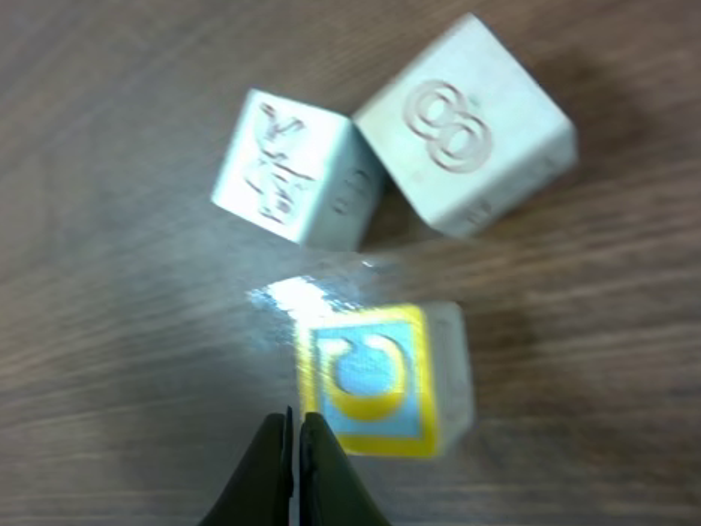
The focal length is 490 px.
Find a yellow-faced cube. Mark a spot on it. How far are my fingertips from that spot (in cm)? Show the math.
Where the fingertips would meet: at (293, 435), depth ≈ 9.5 cm
Yellow-faced cube: at (381, 355), depth ≈ 9.7 cm
Ahead = object depth - fingertip depth = 9.7 - 9.5 = 0.2 cm
Right of the fingertips ≈ 1.7 cm
Down from the fingertips ≈ -1.5 cm
Distance = sqrt(ahead^2 + right^2 + down^2) = sqrt(0.2^2 + 1.7^2 + (-1.5)^2) = 2.3 cm
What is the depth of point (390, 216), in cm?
13.0
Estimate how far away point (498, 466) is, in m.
0.112
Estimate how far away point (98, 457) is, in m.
0.188
